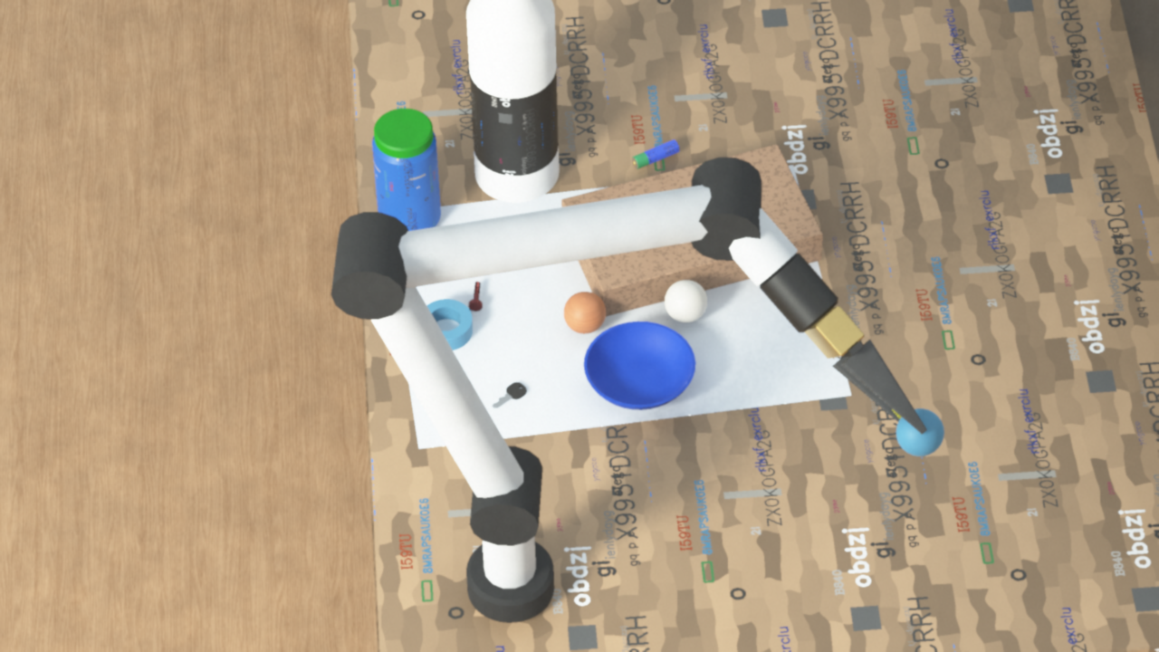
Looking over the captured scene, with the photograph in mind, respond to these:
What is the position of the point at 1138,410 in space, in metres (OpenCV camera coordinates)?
(0.551, 0.083, 3.635)

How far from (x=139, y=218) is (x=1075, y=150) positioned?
1.601 meters

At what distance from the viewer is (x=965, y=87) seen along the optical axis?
12.878ft

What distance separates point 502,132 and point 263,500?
1.082 m

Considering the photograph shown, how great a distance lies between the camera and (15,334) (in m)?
4.879

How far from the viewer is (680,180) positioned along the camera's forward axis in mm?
3787

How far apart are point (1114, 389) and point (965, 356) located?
151 mm

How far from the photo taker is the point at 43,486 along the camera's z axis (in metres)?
4.712

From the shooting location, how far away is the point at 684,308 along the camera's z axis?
3.687 metres

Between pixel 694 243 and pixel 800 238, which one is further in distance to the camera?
pixel 800 238

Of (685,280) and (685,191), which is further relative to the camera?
(685,280)

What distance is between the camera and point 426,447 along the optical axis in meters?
3.617

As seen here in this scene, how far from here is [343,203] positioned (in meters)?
5.023

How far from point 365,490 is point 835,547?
1.279 meters

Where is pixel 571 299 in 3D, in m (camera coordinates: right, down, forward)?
(-0.008, -0.027, 3.689)

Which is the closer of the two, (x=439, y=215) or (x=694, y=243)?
(x=694, y=243)

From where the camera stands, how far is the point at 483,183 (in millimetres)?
3828
